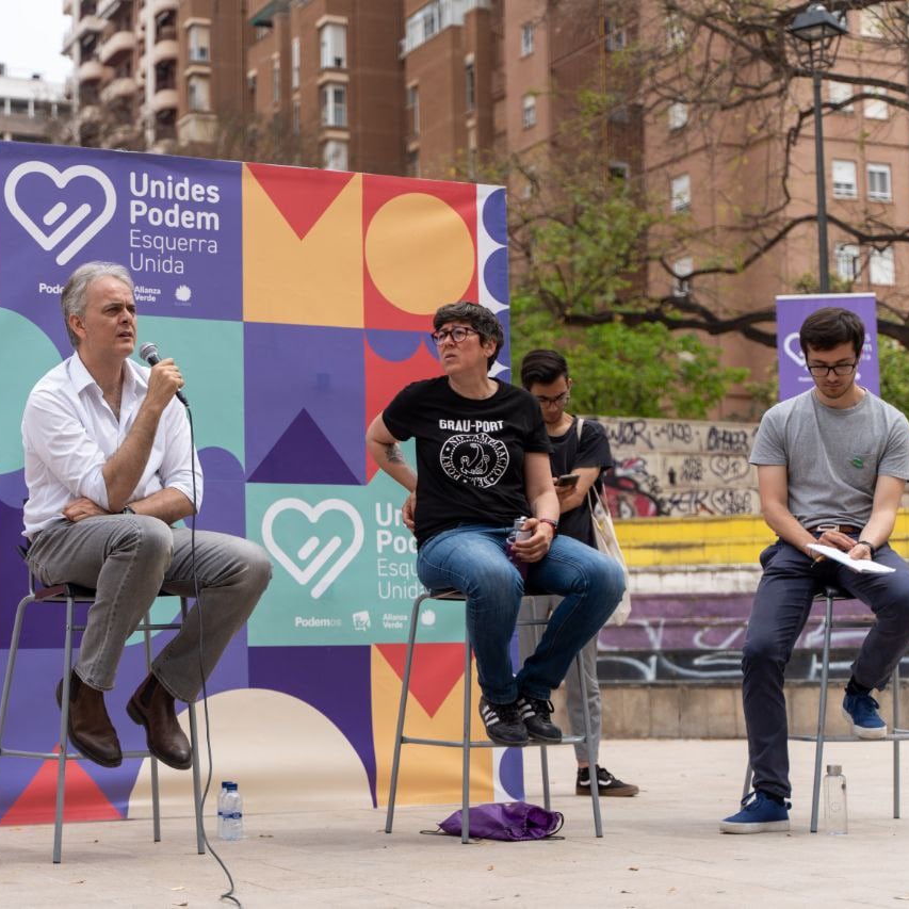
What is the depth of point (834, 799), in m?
5.96
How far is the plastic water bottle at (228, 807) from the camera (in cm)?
603.9
